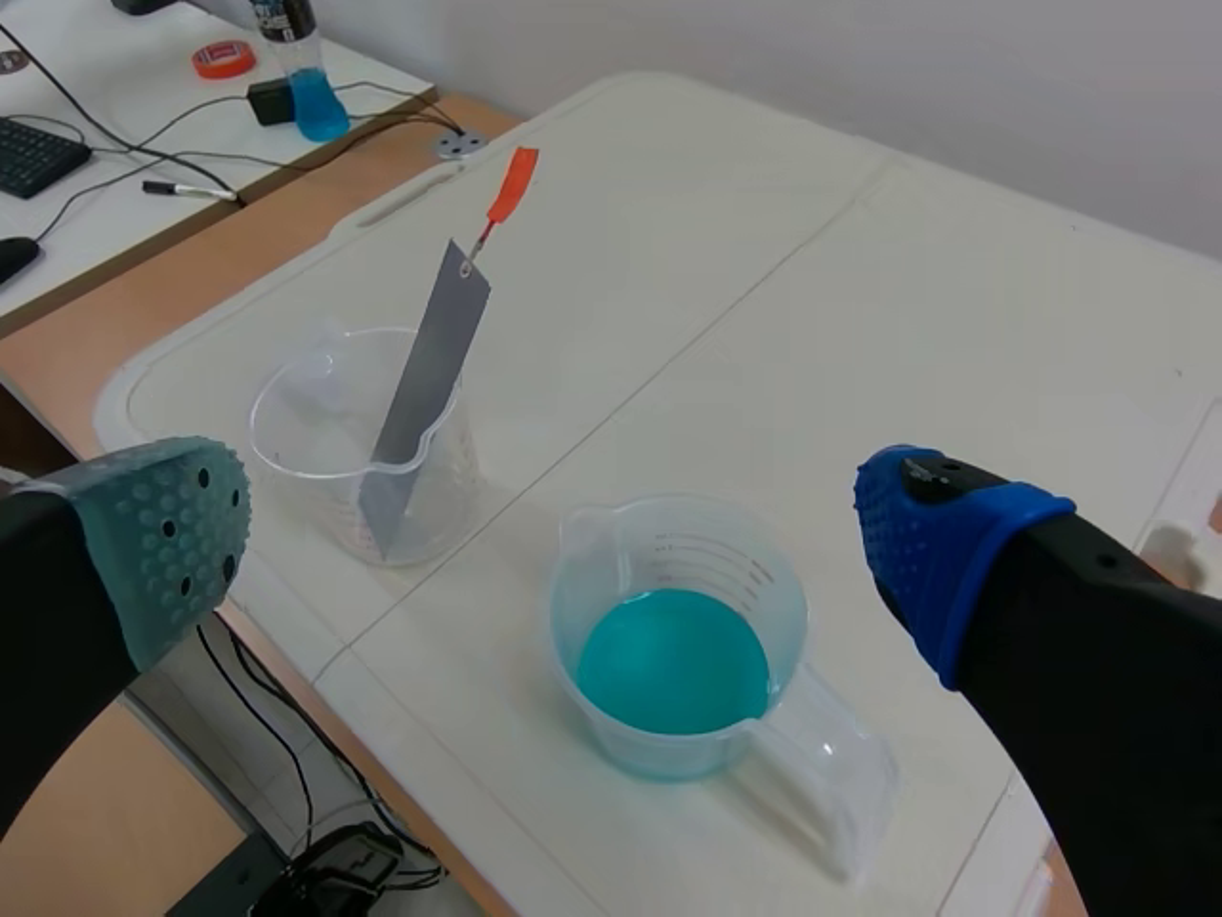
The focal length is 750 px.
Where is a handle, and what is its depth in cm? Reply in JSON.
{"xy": [812, 736], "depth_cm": 29.2}
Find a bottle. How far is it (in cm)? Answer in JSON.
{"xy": [294, 37], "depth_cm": 91.8}
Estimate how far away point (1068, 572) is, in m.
0.074
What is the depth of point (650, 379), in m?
0.452
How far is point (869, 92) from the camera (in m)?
0.704
